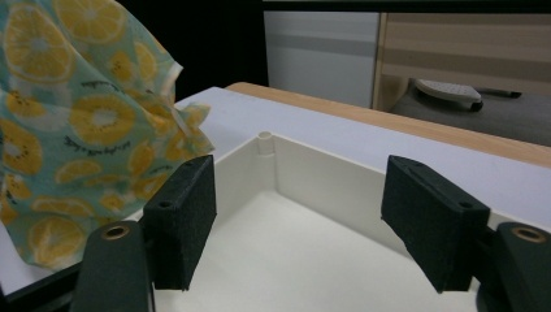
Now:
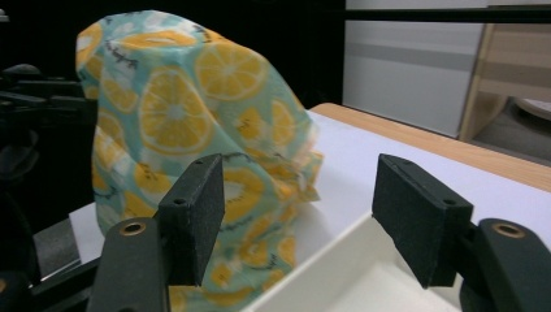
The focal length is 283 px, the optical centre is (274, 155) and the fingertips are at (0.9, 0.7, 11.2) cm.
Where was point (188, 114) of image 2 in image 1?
[51, 45]
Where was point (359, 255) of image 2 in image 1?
[240, 182]
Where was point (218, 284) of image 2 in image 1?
[109, 208]
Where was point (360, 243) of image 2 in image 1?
[238, 170]
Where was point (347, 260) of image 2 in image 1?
[228, 185]
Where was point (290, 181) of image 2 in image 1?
[165, 115]
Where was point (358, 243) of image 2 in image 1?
[236, 170]
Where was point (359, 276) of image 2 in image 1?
[245, 202]
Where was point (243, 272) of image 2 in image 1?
[136, 203]
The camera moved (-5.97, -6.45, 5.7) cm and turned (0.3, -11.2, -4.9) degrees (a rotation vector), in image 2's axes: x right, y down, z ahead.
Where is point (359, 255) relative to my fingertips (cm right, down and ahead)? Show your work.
Match in image 1: (240, 182)
Lens distortion: small
Corrected for the turn = (240, 182) rotated by (-0.3, 11.2, 4.9) degrees = (293, 183)
Parallax in y = 183 - 255 = -72 px
Pixels from centre = 183 - 155 = 28 px
Depth = (focal length · move down - pixels from centre · move ahead) / parallax = (283 · (-6.45) - 28 · 5.7) / (-72) = (-1825.35 - 159.6) / (-72) = -1984.95 / (-72) = 27.6 cm
Right of the camera = (x - centre x) · depth / focal length = (359 - 274) · 27.6 / 283 = 8.3 cm
Down from the camera = (y - centre y) · depth / focal length = (255 - 155) · 27.6 / 283 = 9.8 cm
Offset = (right, down, depth) - fingertips = (8.3, 9.8, 27.6) - (0.9, 0.7, 11.2) = (7.4, 9.1, 16.4) cm
Between the fingers? no
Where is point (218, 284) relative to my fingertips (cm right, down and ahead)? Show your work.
Match in image 1: (109, 208)
Lens distortion: small
Corrected for the turn = (109, 208) rotated by (-0.3, 11.2, 4.9) degrees = (173, 194)
Parallax in y = 194 - 284 = -90 px
Pixels from centre = 194 - 155 = 39 px
Depth = (focal length · move down - pixels from centre · move ahead) / parallax = (283 · (-6.45) - 39 · 5.7) / (-90) = (-1825.35 - 222.3) / (-90) = -2047.65 / (-90) = 22.8 cm
Right of the camera = (x - centre x) · depth / focal length = (218 - 274) · 22.8 / 283 = -4.5 cm
Down from the camera = (y - centre y) · depth / focal length = (284 - 155) · 22.8 / 283 = 10.4 cm
Offset = (right, down, depth) - fingertips = (-4.5, 10.4, 22.8) - (0.9, 0.7, 11.2) = (-5.4, 9.7, 11.6) cm
Between the fingers? no
